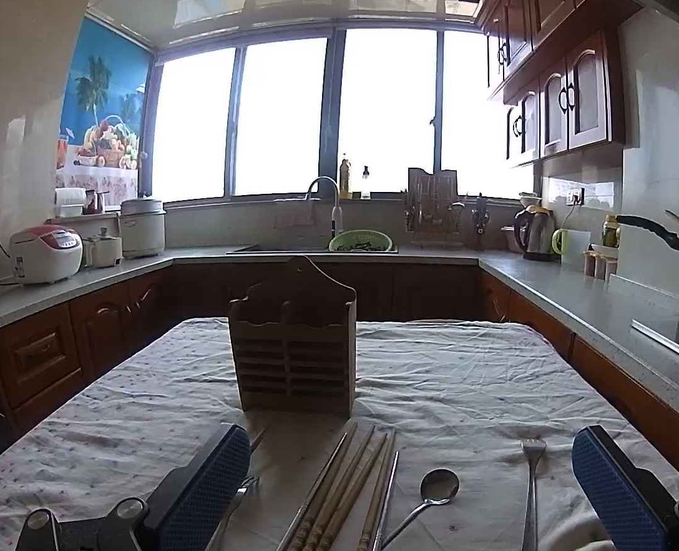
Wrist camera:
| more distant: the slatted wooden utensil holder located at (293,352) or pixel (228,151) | pixel (228,151) |
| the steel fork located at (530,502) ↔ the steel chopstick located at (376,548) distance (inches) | 5.7 |
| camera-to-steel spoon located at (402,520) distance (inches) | 10.3 |
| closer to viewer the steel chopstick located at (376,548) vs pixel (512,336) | steel chopstick located at (376,548) |
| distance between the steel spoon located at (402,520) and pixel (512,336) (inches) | 20.9 |
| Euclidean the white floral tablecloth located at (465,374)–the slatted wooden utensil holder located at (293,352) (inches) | 10.6 |
